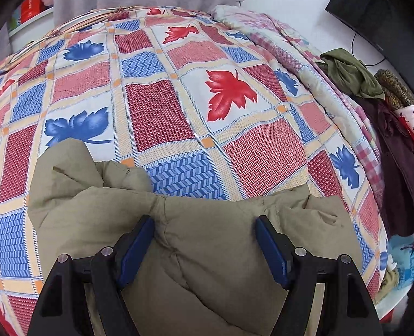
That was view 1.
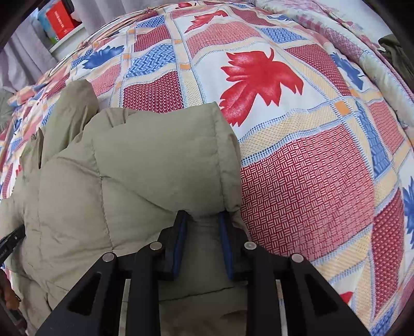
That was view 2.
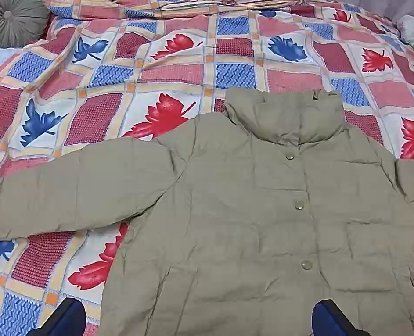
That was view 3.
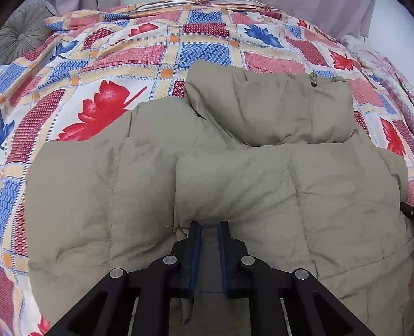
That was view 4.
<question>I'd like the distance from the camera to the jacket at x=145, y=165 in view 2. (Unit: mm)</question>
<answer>101</answer>
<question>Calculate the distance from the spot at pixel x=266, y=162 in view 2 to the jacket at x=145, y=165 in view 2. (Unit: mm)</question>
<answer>92</answer>
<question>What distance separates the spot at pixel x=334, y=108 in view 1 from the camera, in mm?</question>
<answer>374</answer>
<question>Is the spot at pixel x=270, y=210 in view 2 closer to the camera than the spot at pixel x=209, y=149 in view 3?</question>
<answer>Yes</answer>
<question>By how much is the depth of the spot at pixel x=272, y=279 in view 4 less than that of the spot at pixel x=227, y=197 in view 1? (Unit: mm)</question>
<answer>152</answer>
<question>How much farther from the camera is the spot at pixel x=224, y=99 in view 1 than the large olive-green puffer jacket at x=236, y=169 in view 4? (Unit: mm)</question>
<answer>163</answer>
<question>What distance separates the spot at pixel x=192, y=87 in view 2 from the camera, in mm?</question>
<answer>187</answer>
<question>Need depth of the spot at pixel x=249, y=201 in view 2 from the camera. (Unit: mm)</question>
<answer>117</answer>
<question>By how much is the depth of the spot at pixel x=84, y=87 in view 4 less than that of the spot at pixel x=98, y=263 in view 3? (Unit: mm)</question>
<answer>157</answer>
